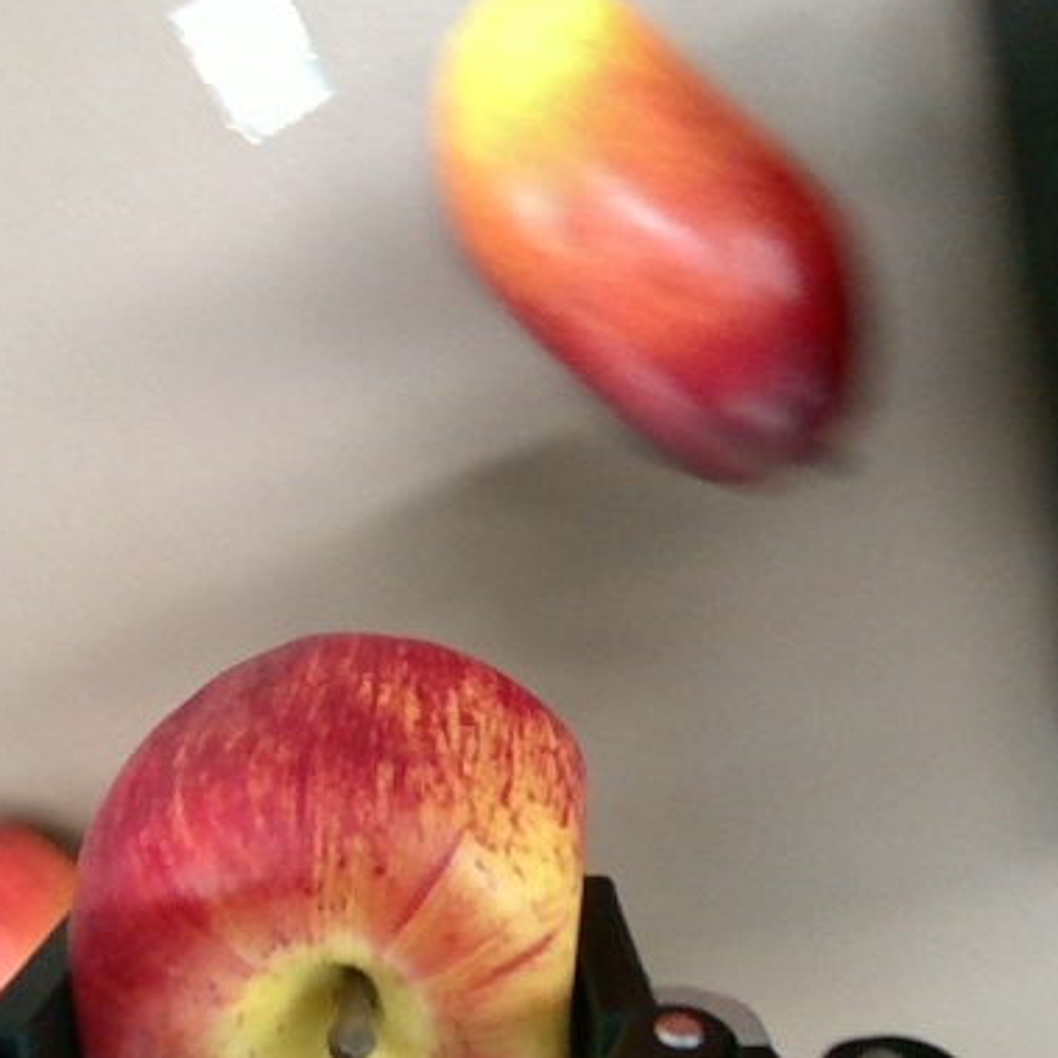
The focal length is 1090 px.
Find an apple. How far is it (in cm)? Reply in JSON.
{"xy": [330, 900], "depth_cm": 11.8}
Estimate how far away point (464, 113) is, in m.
0.218
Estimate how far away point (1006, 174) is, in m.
0.246
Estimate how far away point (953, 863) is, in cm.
31.5
